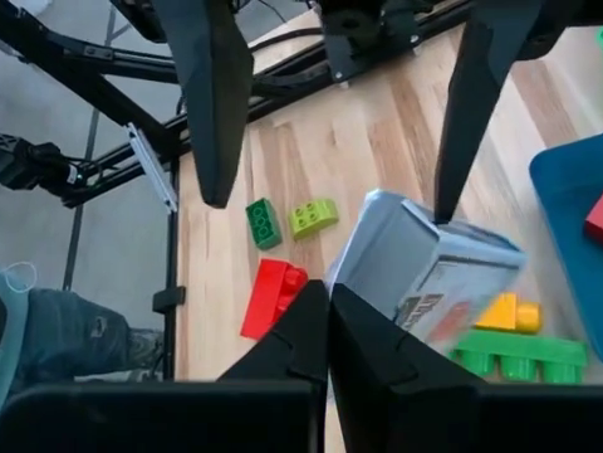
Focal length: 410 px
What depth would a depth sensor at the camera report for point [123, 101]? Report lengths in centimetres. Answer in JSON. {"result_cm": 58.8}
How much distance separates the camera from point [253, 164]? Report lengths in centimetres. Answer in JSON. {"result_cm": 61.2}
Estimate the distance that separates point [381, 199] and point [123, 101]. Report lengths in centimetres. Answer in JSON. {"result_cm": 57.9}
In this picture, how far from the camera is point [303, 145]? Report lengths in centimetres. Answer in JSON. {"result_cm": 58.2}
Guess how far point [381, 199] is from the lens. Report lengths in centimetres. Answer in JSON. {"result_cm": 11.5}
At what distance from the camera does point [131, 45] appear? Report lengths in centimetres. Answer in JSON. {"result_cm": 279.2}
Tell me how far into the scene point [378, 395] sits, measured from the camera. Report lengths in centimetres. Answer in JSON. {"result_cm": 6.2}
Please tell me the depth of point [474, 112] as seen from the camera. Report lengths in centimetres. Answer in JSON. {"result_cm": 10.9}
